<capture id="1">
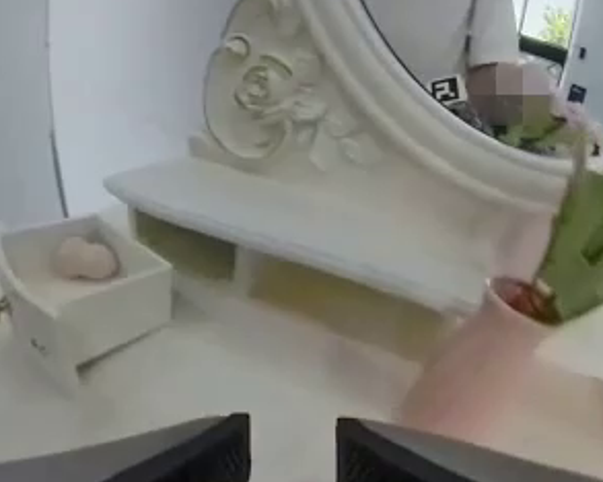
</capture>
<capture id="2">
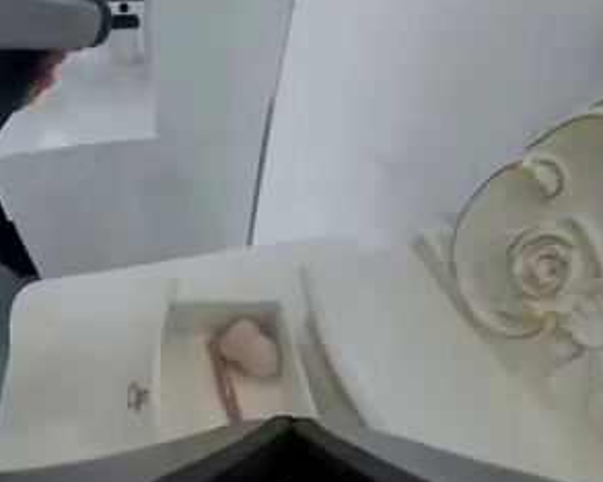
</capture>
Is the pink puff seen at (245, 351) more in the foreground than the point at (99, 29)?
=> no
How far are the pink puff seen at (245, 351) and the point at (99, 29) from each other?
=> approximately 24.7 centimeters
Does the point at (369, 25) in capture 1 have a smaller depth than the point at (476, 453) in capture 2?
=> no
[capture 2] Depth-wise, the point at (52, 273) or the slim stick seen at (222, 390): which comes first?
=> the slim stick seen at (222, 390)
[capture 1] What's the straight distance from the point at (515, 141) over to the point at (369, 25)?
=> approximately 26.2 centimeters
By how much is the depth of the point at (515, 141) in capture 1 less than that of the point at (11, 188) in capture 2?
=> 14.4 centimeters
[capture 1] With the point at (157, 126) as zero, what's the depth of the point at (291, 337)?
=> approximately -18.0 centimeters
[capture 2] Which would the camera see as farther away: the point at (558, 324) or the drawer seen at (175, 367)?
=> the drawer seen at (175, 367)
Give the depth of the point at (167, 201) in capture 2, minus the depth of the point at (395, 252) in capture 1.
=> 46.2 centimeters
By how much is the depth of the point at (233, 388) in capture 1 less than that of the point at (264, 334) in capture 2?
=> 7.0 centimeters
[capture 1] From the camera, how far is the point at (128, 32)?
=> approximately 40.9 centimeters
